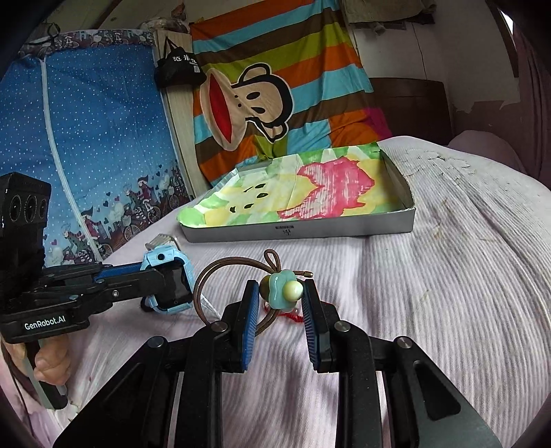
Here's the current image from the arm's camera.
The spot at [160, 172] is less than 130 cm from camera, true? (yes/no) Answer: Yes
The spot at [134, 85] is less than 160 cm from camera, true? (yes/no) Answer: Yes
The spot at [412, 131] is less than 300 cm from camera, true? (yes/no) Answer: Yes
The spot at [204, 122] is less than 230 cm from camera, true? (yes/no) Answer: Yes
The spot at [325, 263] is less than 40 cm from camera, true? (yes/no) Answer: Yes
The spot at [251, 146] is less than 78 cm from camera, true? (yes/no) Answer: No
